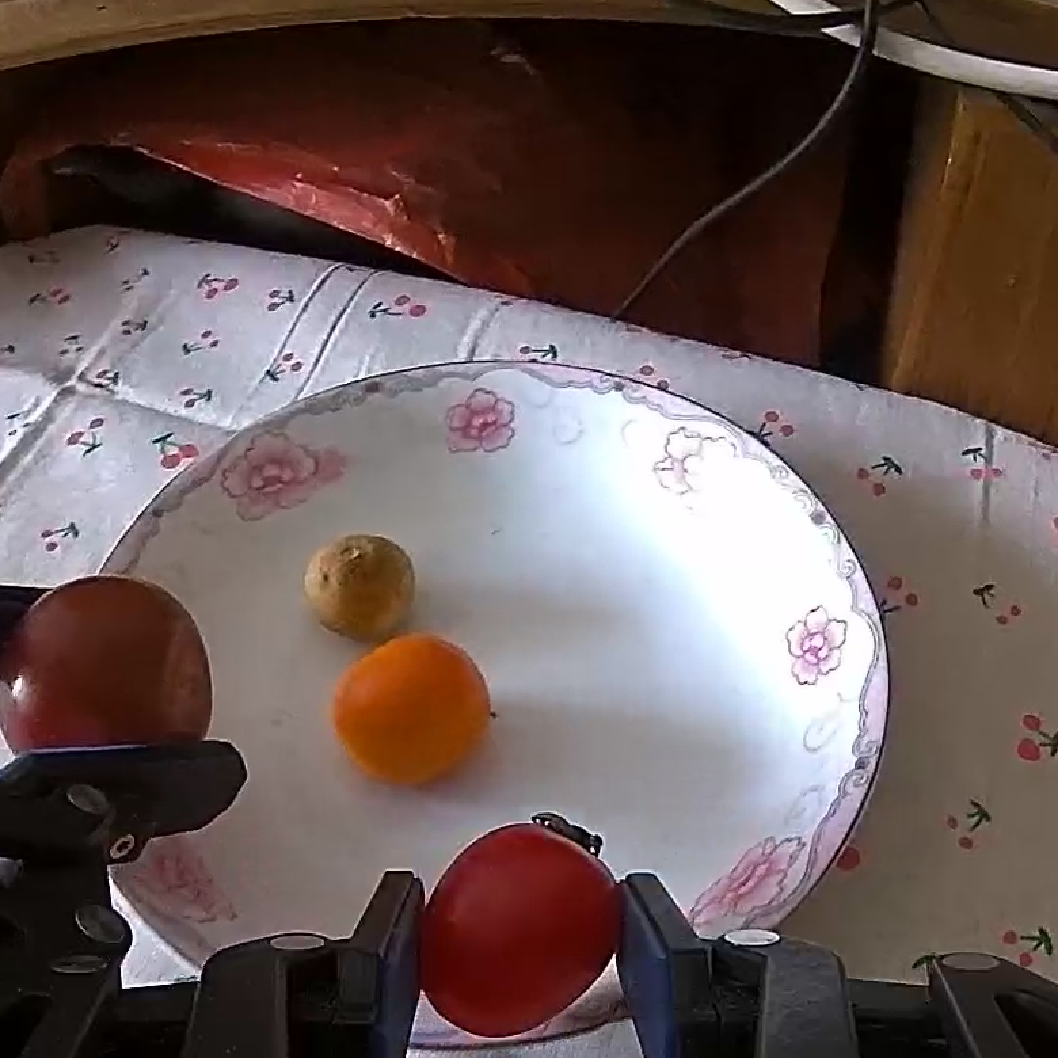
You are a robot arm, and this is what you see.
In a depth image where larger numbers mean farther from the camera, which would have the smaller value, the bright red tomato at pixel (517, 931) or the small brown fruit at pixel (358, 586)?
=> The bright red tomato.
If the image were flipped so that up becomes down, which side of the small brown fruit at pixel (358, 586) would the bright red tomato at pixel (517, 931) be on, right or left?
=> Right.
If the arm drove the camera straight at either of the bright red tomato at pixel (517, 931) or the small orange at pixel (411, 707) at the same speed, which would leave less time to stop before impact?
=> The bright red tomato.
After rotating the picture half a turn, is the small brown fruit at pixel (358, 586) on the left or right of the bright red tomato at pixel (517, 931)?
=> Right.
